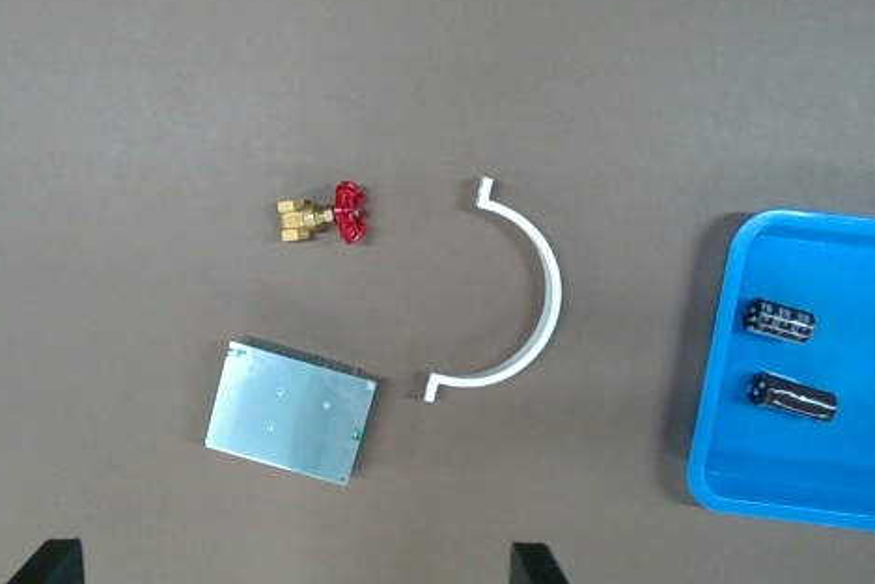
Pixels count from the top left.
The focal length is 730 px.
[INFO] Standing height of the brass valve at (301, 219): 3 centimeters.
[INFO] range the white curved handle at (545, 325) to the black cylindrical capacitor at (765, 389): 20 centimeters.
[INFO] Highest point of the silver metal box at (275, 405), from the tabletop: 4 centimeters.
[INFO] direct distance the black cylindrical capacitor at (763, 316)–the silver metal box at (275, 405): 42 centimeters.
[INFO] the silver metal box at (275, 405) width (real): 13 centimeters.
